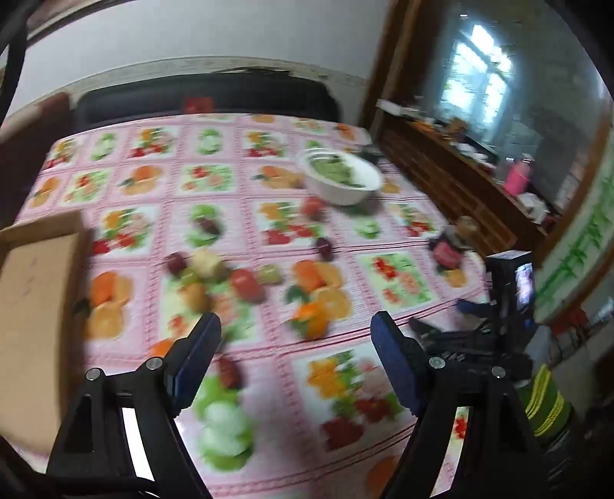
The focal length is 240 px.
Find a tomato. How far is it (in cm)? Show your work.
Location: (248, 288)
Edge pixels: (236, 294), (256, 279)
Apparent size = √((256 − 236)² + (294 − 279)²) = 25 px
True size ≈ 2.6 cm
Distance = focal length × true size / apparent size = 240 × 2.6 / 25 = 25.0 cm
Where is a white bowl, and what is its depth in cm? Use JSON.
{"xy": [335, 193], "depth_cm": 33.6}
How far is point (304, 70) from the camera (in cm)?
134.7
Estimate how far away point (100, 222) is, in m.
0.253
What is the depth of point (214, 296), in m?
0.226
